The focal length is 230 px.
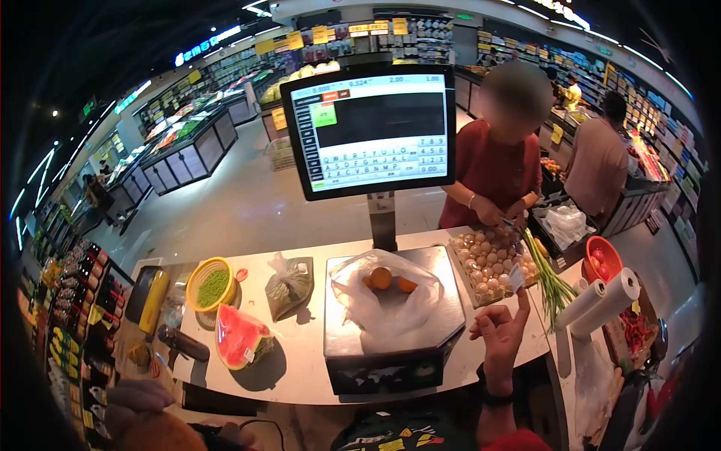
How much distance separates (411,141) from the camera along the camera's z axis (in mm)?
455

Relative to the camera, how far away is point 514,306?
2.105ft

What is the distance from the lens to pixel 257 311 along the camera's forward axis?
744 mm

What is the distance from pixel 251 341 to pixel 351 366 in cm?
29.7

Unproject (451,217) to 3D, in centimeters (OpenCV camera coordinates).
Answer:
(40.0, -5.9, 100.3)

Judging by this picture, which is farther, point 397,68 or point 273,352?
point 273,352

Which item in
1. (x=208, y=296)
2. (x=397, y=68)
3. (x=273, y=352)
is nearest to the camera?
(x=397, y=68)

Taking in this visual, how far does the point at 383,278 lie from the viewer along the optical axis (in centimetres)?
57.0

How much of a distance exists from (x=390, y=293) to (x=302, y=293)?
327 millimetres

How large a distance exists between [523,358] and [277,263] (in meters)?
0.81

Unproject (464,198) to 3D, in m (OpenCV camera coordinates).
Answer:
(0.373, -0.120, 0.800)

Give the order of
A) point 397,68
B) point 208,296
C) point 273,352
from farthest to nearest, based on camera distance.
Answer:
1. point 208,296
2. point 273,352
3. point 397,68

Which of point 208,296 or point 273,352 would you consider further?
point 208,296

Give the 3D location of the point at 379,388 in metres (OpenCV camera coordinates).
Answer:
(0.041, 0.414, 0.503)

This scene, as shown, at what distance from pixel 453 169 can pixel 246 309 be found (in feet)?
2.68

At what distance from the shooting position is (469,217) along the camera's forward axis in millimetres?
909

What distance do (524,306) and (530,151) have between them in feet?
2.39

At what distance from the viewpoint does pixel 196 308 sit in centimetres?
71.0

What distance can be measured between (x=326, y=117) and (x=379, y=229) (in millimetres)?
349

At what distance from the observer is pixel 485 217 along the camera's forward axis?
728 mm

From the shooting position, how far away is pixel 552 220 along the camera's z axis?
807 millimetres

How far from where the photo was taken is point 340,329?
20.49 inches
